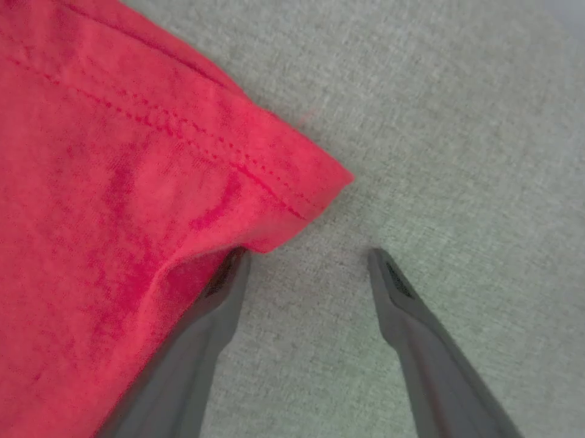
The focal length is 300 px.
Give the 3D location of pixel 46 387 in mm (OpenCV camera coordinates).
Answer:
(-72, 49, 88)

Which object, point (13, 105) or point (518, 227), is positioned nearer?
point (13, 105)

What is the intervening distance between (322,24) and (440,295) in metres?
0.095

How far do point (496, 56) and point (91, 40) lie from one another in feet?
0.395

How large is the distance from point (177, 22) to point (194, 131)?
30 mm

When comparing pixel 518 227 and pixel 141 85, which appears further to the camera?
pixel 518 227

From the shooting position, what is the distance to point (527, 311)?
0.109 meters

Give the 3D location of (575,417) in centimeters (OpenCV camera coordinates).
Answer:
(13.3, 9.4, 12.7)

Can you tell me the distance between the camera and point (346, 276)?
9.5cm

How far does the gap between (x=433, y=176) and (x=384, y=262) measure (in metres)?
0.032

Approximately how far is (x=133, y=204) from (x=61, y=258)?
0.025 meters

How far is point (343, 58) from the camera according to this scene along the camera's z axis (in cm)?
8.7

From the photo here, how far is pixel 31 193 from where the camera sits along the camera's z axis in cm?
8.1

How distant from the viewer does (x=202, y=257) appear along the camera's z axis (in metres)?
0.089

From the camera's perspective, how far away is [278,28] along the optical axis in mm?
83

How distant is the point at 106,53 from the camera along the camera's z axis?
7.7cm

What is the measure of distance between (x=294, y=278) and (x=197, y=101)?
56mm

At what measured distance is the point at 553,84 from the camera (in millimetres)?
98

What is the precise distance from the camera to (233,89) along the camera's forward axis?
83 millimetres

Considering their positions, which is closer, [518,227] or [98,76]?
[98,76]

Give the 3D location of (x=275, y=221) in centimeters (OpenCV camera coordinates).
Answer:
(-0.5, 0.1, 8.5)
